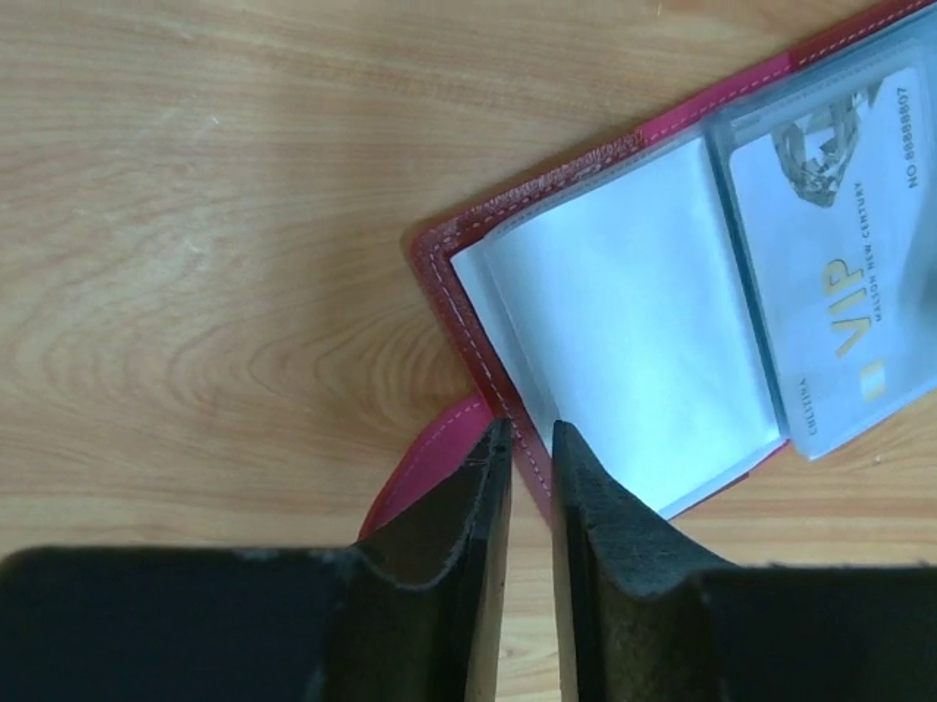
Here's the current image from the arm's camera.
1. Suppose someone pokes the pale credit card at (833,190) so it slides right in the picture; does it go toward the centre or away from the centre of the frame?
away from the centre
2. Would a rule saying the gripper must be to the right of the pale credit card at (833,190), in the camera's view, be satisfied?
no
